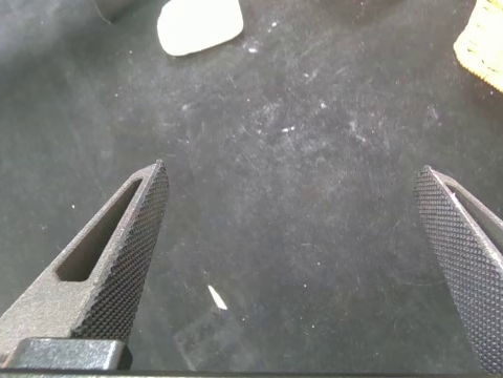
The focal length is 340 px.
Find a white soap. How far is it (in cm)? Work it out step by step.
Pixel: (199, 24)
Edges: (157, 28), (242, 28)
Size in pixels = 242 - 157 = 85 px
True size ≈ 9.0 cm
Distance = focal length * true size / size in pixels = 340 * 9.0 / 85 = 36.0 cm
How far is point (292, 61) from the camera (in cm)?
32.0
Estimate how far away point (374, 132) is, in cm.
27.7
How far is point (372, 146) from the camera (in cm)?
27.3
